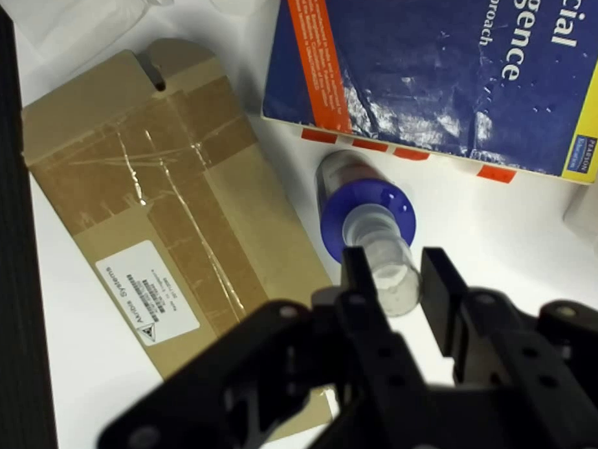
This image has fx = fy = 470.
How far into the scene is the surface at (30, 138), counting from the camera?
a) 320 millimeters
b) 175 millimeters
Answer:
a
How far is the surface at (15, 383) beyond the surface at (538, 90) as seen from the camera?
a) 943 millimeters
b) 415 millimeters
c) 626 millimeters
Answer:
a
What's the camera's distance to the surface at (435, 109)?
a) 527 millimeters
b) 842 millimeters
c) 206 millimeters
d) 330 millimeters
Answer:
d
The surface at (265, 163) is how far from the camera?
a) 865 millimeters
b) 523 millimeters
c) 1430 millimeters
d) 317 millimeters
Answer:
d
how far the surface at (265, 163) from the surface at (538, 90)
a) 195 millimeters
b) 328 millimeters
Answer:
a
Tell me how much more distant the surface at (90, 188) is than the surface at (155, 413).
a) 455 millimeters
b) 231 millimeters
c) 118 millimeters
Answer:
b
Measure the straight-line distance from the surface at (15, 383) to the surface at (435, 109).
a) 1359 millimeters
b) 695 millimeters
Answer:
a
